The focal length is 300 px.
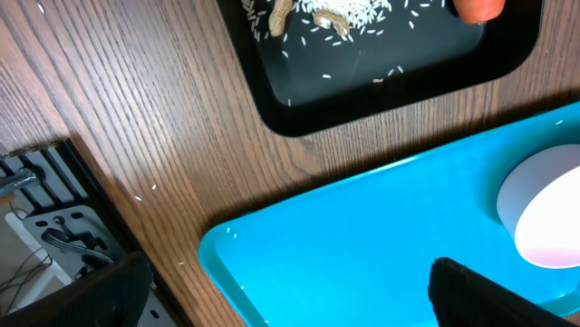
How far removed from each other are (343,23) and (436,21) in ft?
0.23

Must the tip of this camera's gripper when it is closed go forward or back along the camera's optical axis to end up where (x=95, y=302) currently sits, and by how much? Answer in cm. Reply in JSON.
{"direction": "back", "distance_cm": 2.6}

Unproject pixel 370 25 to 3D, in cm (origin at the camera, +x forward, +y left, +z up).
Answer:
(21.5, -5.8, 10.2)

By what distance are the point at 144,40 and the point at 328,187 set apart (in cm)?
19.1

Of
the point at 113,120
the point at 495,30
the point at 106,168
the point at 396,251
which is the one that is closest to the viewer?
the point at 495,30

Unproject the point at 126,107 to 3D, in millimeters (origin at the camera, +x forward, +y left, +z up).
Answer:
(242, 137, 47)

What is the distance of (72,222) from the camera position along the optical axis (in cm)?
26.7

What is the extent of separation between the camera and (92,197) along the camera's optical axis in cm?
26.0

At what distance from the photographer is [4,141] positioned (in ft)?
0.83

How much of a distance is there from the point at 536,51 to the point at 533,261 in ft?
0.61

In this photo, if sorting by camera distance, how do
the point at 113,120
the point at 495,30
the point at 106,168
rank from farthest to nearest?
the point at 106,168 > the point at 113,120 > the point at 495,30

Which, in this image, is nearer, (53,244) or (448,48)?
(448,48)

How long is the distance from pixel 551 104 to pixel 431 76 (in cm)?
11.8

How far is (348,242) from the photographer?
0.32 meters

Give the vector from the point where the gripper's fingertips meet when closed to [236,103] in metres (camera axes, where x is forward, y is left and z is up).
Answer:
(0.149, 0.044, 0.084)

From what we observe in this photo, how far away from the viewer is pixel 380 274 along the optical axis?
13.53 inches

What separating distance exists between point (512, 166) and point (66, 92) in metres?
0.40

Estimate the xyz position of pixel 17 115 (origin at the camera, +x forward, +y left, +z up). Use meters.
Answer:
(0.242, 0.227, 0.040)

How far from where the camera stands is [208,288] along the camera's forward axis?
0.35m

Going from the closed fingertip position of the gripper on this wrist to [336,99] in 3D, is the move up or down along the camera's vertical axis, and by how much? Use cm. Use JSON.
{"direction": "up", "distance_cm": 8.6}

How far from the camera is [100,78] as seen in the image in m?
0.23

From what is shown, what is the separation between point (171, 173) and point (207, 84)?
0.309 ft

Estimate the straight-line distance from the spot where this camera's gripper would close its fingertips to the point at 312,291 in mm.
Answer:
285

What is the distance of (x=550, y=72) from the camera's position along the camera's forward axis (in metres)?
0.24

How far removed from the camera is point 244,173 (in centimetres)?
27.6

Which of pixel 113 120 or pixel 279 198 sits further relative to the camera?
pixel 279 198

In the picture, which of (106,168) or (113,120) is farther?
(106,168)
